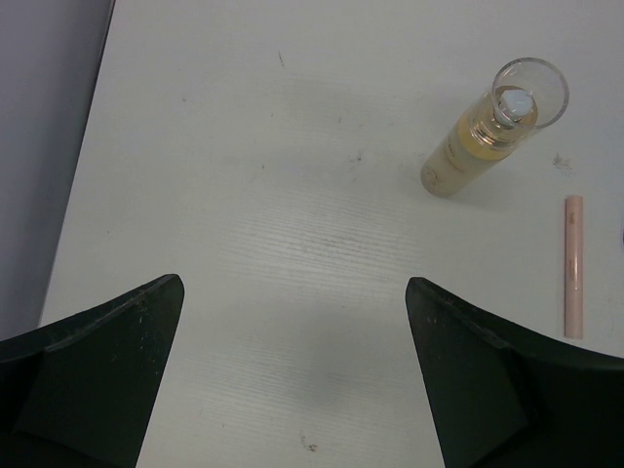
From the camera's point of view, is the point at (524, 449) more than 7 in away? No.
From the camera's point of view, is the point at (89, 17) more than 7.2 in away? Yes.
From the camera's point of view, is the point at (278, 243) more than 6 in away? Yes.
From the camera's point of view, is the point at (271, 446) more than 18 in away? No.
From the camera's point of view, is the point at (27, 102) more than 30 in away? No.
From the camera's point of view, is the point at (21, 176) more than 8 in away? Yes.
